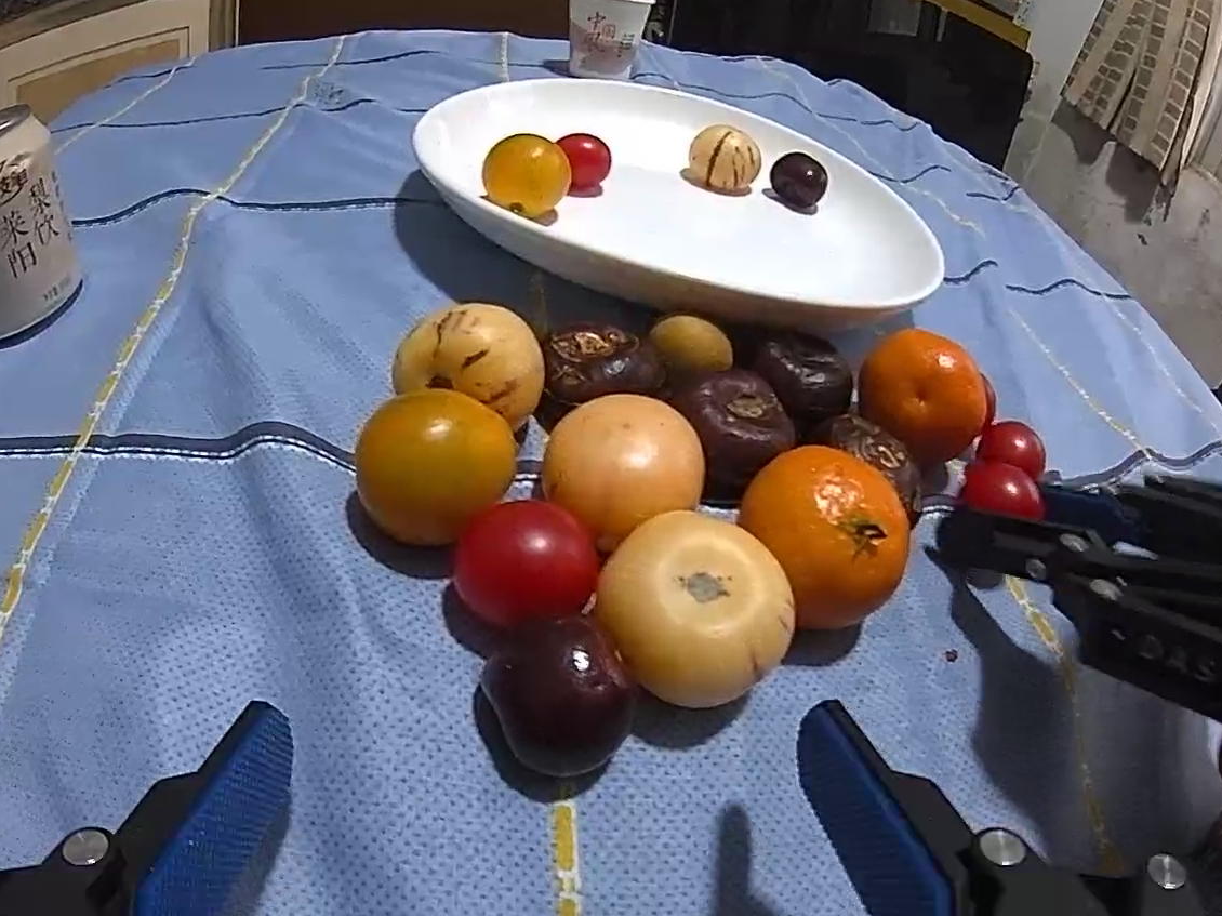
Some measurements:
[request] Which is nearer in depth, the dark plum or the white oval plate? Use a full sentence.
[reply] In this photo, of the dark plum and the white oval plate, the one closer to the camera is the dark plum.
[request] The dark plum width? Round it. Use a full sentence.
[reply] The width of the dark plum is 0.03 m.
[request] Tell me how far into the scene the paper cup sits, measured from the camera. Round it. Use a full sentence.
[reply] From where the picture was taken, the paper cup is about 0.43 m away.
